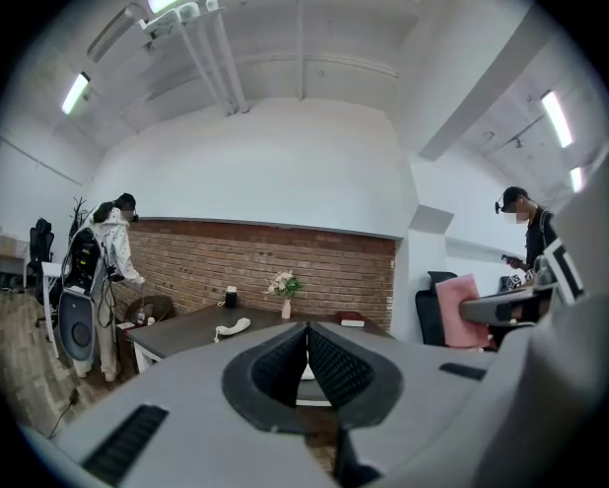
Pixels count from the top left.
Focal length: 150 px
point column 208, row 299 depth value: 43.6 inches.
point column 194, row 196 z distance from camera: 44.9 inches.
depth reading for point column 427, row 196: 35.8 inches.
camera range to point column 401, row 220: 43.4 inches.
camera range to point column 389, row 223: 43.3 inches.
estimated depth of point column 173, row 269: 45.3 inches.
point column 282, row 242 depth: 47.5 inches.
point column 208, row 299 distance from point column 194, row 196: 36.5 inches.
